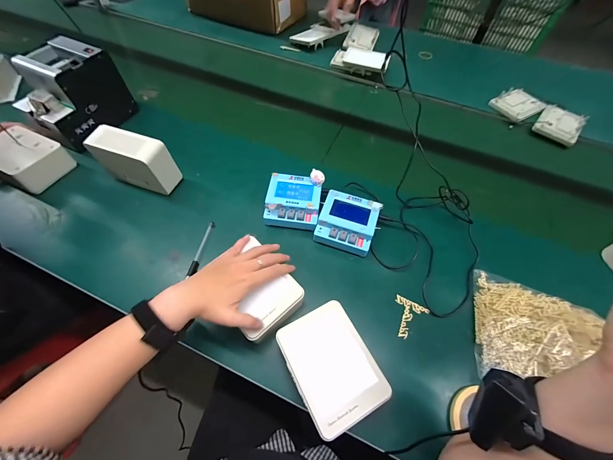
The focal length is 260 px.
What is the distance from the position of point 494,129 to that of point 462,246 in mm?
457

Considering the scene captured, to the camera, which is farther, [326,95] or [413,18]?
[413,18]

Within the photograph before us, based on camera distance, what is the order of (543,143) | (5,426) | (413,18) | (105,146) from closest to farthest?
1. (5,426)
2. (105,146)
3. (543,143)
4. (413,18)

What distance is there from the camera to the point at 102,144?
46.9 centimetres

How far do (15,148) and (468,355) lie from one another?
90.8 centimetres

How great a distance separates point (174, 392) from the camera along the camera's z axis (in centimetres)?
87.0

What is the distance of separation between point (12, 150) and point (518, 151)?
121.0 centimetres

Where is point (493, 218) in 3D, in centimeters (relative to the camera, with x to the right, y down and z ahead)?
(44.2, -2.8, 62.1)

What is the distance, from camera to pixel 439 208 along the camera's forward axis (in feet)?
1.784

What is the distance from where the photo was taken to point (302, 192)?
1.653 ft

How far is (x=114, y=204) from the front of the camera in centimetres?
55.6

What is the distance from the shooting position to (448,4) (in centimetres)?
141.5

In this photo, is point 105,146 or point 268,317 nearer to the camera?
point 268,317

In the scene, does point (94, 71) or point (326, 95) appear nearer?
point (94, 71)

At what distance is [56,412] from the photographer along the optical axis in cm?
25.1

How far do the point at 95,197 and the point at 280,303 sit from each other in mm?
473

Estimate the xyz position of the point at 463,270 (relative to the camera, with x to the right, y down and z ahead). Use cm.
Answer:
(28.1, 7.3, 47.2)

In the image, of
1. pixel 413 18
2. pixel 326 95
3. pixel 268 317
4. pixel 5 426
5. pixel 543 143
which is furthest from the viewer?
pixel 413 18

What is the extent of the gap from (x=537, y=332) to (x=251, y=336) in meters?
0.410

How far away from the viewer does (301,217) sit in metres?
0.488

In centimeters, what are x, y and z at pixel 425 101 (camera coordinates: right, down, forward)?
(34.4, -37.1, 76.1)

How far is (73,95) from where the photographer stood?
1.783 feet

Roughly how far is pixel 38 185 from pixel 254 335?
54.5cm
